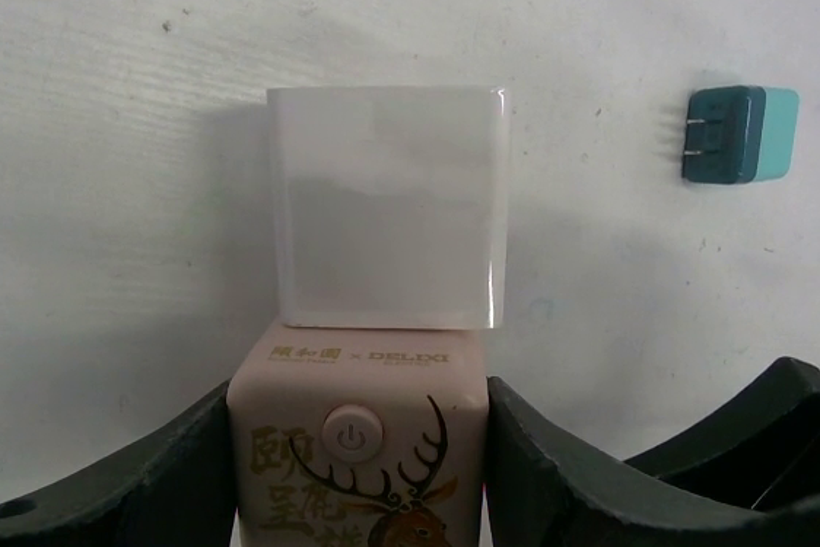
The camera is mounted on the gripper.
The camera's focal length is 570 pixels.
If the arm must stay on the far side of the beige socket block near (324, 517) from the teal USB plug, which side of the beige socket block near (324, 517) should it be on, right or left?
=> left
If a laser pointer held at the beige socket block near (324, 517) put its dot on the teal USB plug, in which direction across the image was it shining, left or right?
=> right
Does the teal USB plug fail to be nearer the camera than the beige socket block near (324, 517)?
=> yes
